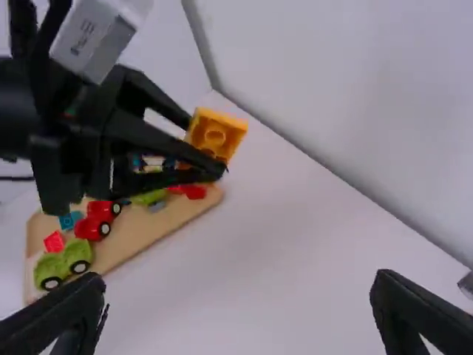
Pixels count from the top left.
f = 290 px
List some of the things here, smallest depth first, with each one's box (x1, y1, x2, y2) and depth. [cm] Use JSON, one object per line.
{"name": "green toy car", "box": [33, 238, 93, 291], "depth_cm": 48.2}
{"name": "wooden tray", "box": [24, 186, 223, 304], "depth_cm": 53.3}
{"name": "red toy block", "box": [44, 231, 64, 253], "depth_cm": 54.5}

